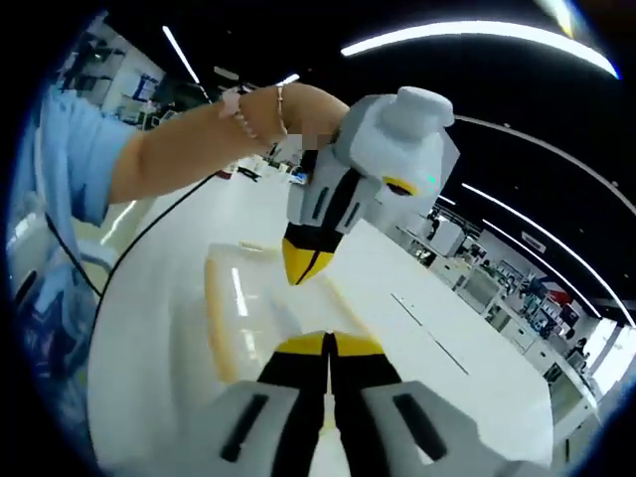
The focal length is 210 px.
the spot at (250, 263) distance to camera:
34.1 cm.
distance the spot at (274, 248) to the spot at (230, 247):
10.8 cm.
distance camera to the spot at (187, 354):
14.4 cm.
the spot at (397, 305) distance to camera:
47.6 cm.
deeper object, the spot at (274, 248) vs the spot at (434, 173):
The spot at (274, 248).
